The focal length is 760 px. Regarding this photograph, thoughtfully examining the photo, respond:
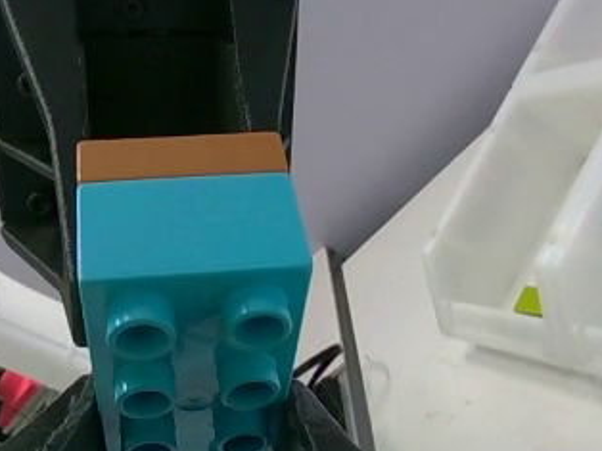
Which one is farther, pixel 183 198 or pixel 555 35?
pixel 555 35

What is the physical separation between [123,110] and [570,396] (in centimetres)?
37.5

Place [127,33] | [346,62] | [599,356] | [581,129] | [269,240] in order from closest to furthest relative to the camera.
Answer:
[269,240] → [127,33] → [599,356] → [581,129] → [346,62]

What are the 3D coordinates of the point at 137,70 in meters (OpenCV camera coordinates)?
(-0.042, -0.040, 0.194)

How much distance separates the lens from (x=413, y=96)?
759mm

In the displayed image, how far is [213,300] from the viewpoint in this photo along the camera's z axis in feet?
0.337

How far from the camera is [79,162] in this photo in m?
0.110

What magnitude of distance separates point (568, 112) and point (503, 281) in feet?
0.409

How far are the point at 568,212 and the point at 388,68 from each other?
0.332 metres

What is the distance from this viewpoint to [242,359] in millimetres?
111

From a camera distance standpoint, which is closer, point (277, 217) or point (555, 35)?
point (277, 217)

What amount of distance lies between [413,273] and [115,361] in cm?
59.6

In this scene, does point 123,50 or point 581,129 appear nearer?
point 123,50

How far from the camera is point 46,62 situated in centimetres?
15.4

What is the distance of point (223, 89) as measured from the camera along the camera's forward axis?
0.623 feet

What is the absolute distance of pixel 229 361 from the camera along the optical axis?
0.112 m

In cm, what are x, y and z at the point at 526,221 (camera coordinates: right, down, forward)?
(16.3, -0.1, 57.2)

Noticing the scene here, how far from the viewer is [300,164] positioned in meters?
0.790

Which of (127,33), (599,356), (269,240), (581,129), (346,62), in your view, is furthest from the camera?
(346,62)

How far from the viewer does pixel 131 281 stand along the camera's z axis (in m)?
0.097

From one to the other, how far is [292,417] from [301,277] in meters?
0.026

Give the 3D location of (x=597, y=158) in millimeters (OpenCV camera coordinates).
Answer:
(170, -37, 460)
